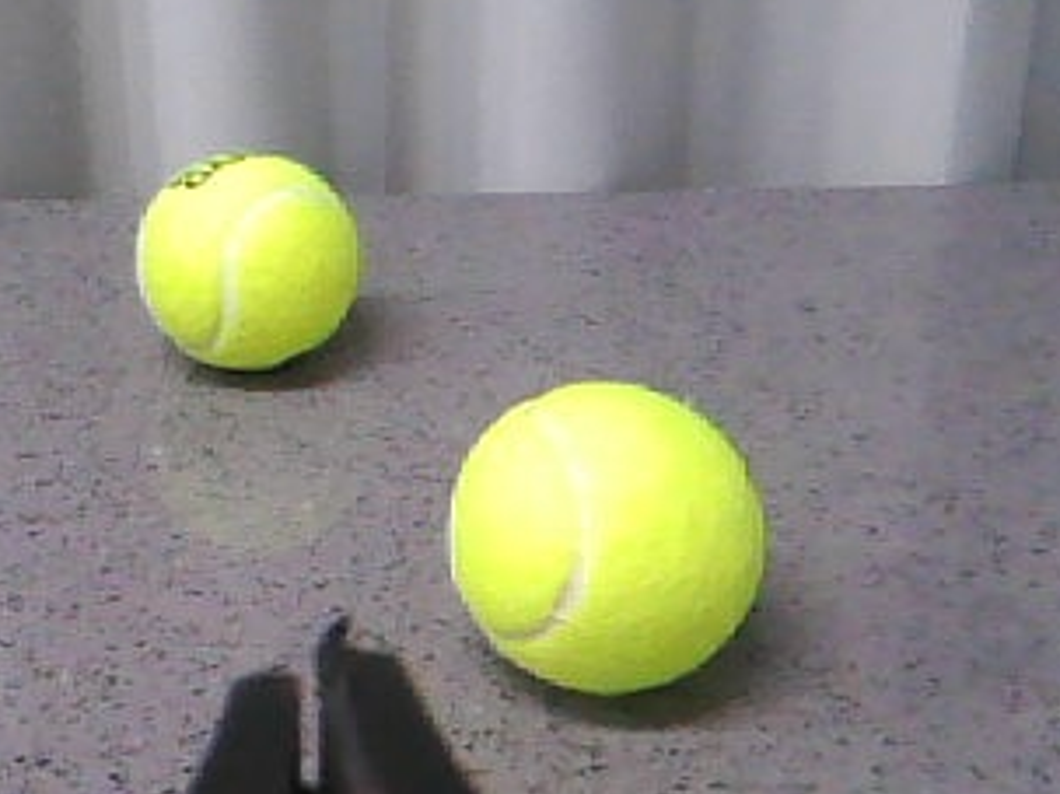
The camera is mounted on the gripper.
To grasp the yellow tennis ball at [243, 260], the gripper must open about 68 mm.
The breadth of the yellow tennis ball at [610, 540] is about 65 mm.
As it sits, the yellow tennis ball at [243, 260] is 64 mm tall.
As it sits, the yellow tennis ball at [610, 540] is 63 mm tall.
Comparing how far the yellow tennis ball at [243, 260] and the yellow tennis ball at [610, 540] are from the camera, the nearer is the yellow tennis ball at [610, 540].
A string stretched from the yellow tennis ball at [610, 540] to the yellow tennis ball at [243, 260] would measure 181 mm.
